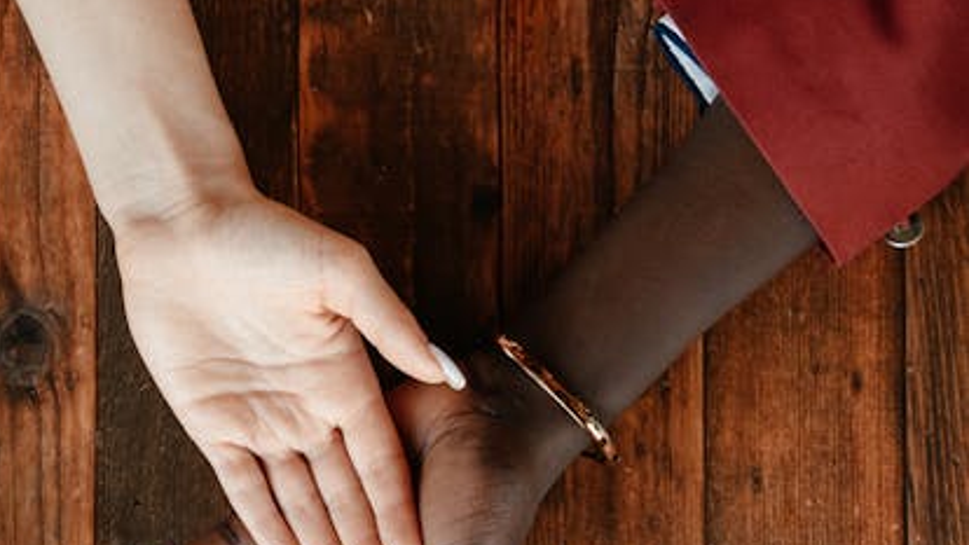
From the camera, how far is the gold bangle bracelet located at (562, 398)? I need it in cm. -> 85 centimeters
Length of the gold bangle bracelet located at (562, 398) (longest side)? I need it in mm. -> 65 millimeters
